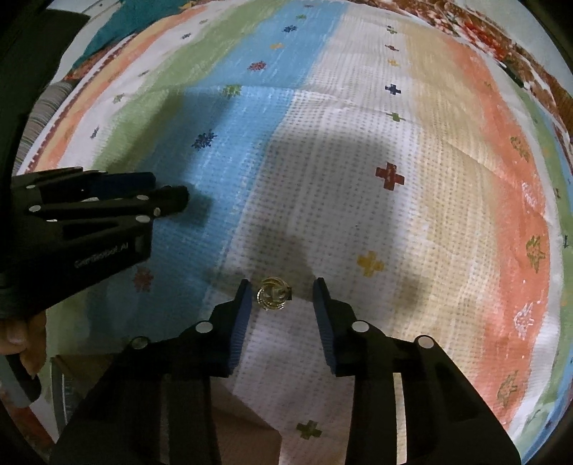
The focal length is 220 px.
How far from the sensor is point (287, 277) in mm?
123

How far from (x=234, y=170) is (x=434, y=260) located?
5.76 inches

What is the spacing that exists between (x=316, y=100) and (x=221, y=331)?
6.81 inches

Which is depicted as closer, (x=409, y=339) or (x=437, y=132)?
(x=409, y=339)

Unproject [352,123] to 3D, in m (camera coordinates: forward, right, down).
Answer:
(0.144, 0.049, -0.082)

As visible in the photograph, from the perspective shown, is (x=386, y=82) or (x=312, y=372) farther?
(x=386, y=82)

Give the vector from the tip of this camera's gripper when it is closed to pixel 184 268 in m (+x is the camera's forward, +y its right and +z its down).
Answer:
(0.002, -0.067, -0.014)

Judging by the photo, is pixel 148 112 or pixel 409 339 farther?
pixel 148 112

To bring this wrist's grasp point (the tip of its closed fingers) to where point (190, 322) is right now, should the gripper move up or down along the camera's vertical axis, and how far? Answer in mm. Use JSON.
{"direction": "down", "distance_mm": 20}

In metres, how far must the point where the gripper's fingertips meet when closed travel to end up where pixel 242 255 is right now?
0.04

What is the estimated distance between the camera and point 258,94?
0.536ft

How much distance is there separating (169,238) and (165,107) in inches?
5.70

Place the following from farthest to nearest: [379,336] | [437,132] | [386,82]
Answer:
[386,82]
[437,132]
[379,336]

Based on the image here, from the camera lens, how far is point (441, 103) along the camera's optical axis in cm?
15.1

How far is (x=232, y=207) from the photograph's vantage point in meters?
0.14

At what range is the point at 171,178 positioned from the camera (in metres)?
0.15

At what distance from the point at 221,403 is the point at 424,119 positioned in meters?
0.27

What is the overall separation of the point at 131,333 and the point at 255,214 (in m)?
0.13

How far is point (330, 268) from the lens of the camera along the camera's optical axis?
122 millimetres

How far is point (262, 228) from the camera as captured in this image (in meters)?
0.13

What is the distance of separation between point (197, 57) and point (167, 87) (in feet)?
0.22

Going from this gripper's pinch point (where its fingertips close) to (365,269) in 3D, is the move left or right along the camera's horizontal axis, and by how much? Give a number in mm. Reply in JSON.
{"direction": "right", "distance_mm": 44}

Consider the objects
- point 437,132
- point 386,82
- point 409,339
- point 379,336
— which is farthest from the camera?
point 386,82

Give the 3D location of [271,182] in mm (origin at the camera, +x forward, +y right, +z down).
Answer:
(139, -9, -33)

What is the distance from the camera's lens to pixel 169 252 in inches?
5.32

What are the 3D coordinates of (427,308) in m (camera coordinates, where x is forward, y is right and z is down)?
(0.110, 0.087, 0.046)

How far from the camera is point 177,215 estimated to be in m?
0.14
